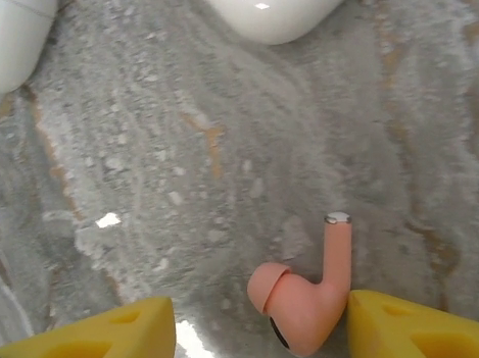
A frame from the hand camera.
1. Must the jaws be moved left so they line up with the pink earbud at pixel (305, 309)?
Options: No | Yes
No
